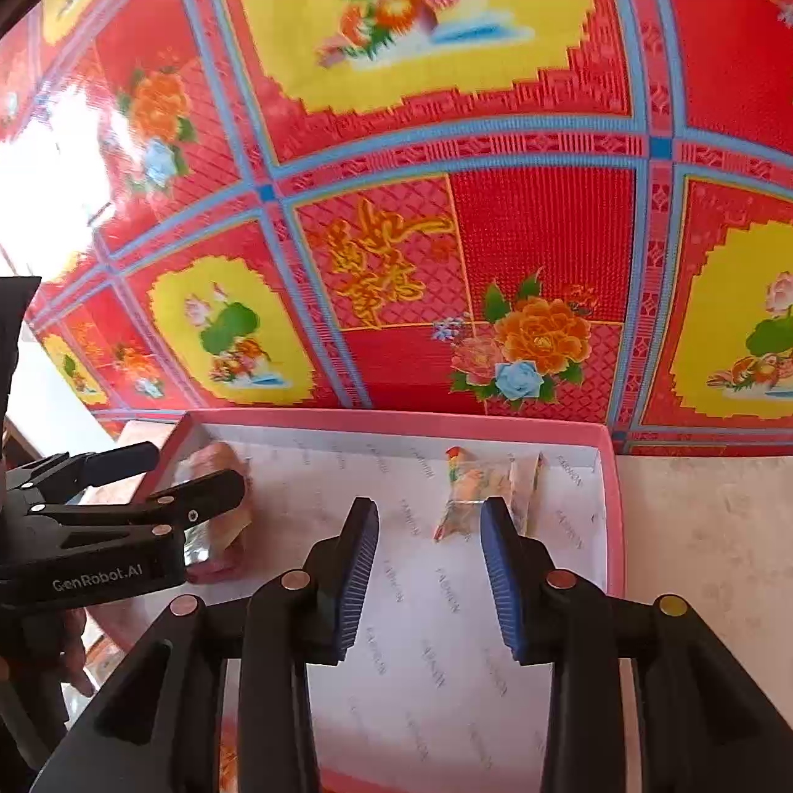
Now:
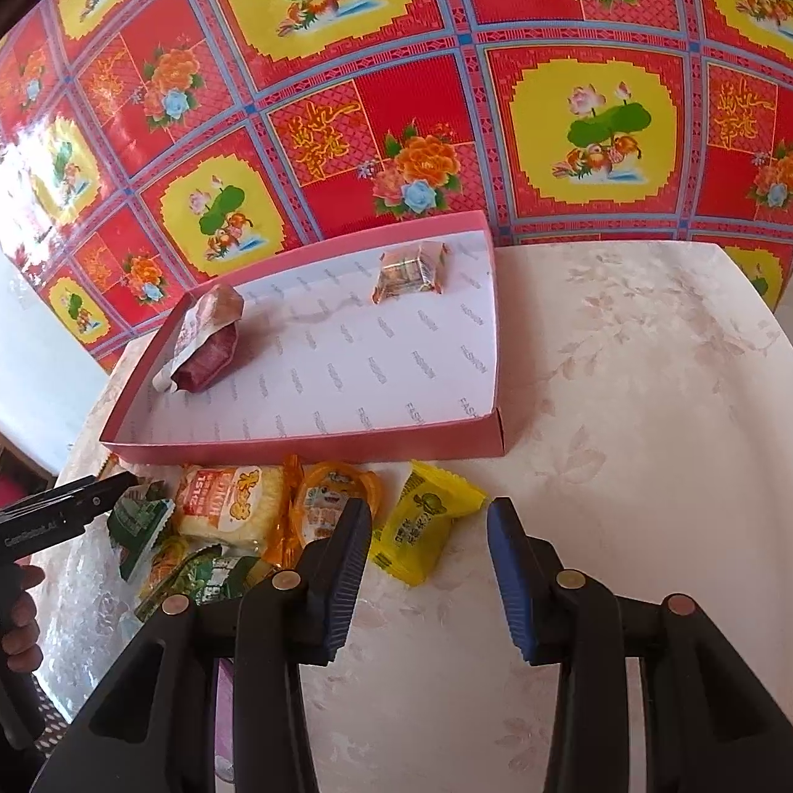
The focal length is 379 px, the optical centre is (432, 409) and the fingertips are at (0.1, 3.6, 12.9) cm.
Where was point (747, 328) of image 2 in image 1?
out of view
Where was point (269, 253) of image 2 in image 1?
[293, 399]
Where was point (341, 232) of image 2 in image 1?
[396, 403]
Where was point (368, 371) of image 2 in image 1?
[421, 662]
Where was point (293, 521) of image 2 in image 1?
out of view
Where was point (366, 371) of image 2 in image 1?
[418, 660]
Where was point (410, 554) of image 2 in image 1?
out of view
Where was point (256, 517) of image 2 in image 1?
out of view
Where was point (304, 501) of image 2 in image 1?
out of view
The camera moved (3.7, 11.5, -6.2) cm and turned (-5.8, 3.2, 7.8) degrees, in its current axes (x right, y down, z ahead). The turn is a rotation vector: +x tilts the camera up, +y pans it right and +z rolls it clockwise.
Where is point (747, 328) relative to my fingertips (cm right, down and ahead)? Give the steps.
In image 1: out of view, so can't triangulate
Estimated depth ≈ 15.7 cm
Right of the camera ≈ 18.0 cm
Down from the camera ≈ -4.7 cm
Offset = (right, down, depth) - fingertips = (18.0, -4.7, 15.7) - (0.1, 3.6, 12.9) = (17.9, -8.3, 2.8) cm
Between the fingers? no
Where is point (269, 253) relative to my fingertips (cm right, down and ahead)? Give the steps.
In image 1: (293, 399)
Lens distortion: too large to triangulate
Estimated depth ≈ 28.1 cm
Right of the camera ≈ -13.8 cm
Down from the camera ≈ -13.2 cm
Offset = (right, down, depth) - fingertips = (-13.8, -13.2, 28.1) - (0.1, 3.6, 12.9) = (-13.9, -16.8, 15.2) cm
Between the fingers? no
